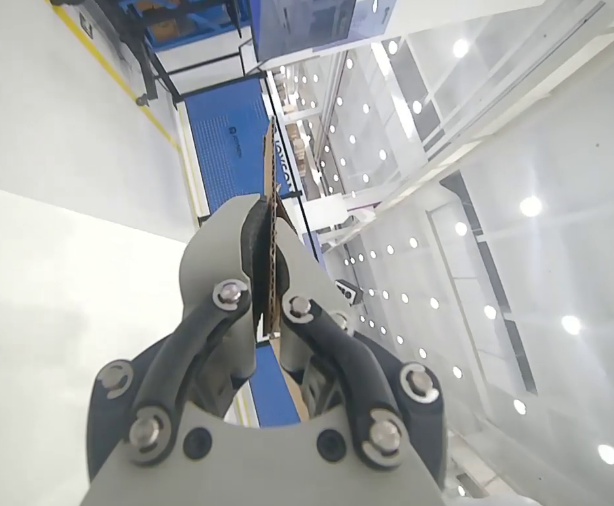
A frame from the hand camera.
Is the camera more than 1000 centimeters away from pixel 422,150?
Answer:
no
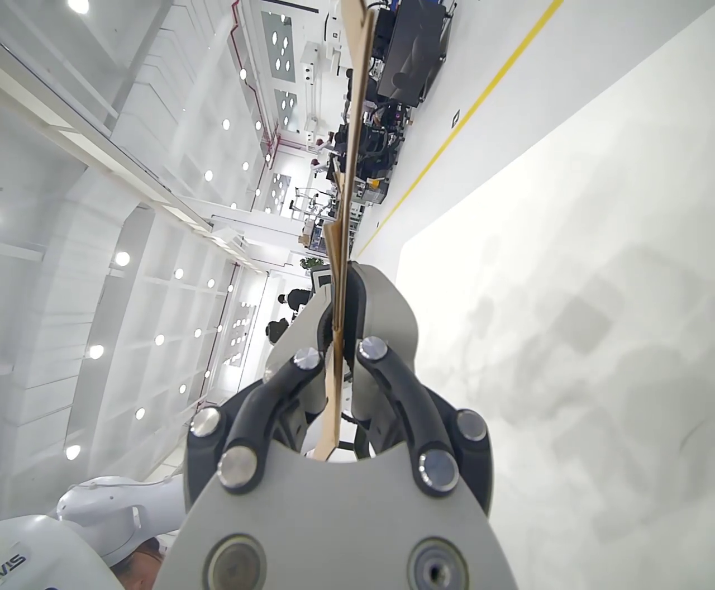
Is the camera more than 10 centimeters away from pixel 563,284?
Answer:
yes
